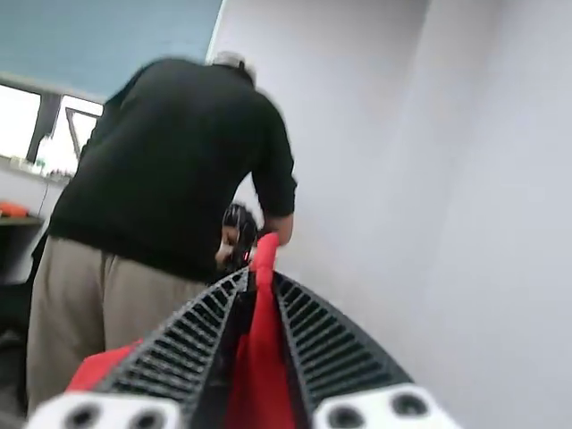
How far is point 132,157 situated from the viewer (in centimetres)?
66.8

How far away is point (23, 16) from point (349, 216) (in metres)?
1.902

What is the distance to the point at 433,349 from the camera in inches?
39.06

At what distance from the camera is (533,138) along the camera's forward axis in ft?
2.856

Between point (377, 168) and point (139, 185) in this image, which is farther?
point (377, 168)

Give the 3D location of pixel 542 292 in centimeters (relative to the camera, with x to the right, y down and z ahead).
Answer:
(47.3, 14.9, 73.5)

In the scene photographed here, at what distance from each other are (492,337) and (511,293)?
0.098 meters

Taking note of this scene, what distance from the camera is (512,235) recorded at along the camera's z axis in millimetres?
848

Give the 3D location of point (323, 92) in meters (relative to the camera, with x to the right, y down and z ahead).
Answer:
(0.165, -0.446, 1.536)

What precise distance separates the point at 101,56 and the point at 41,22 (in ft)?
1.275

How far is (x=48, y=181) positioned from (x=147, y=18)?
90.2cm

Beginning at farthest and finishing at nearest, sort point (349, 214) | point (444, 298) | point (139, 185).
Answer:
point (349, 214) → point (444, 298) → point (139, 185)

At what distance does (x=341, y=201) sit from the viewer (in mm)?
1478

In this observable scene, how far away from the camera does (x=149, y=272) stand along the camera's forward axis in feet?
2.179

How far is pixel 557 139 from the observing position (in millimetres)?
804

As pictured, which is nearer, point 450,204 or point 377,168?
point 450,204

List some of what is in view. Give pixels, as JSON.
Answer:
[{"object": "red shirt", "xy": [260, 358]}]

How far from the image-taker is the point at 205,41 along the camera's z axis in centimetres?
186.4
